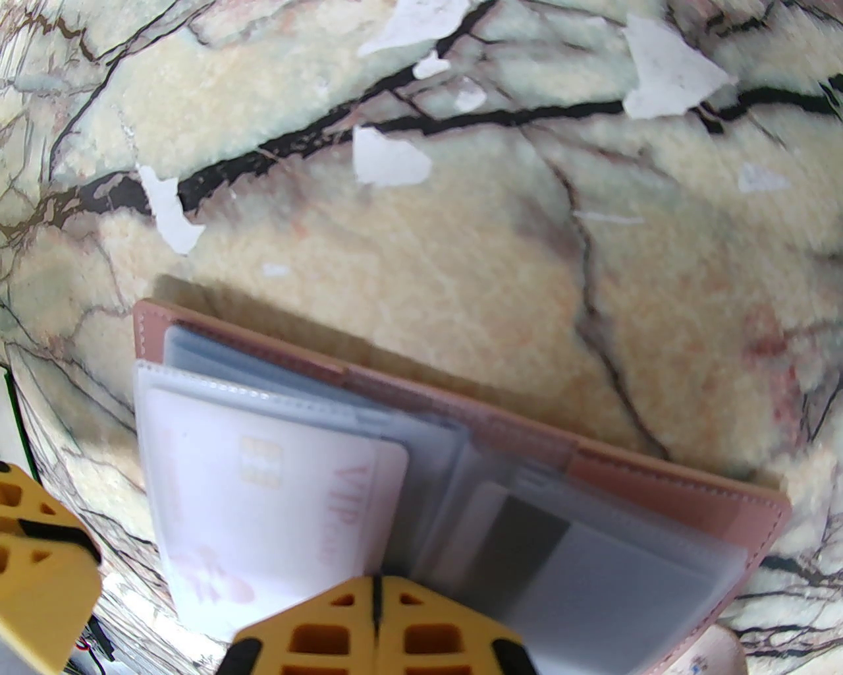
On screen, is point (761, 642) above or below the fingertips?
Below
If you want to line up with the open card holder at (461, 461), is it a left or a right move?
Right
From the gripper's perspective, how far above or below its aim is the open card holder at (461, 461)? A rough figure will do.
Up: 31 millimeters
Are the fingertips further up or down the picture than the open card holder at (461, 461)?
Down
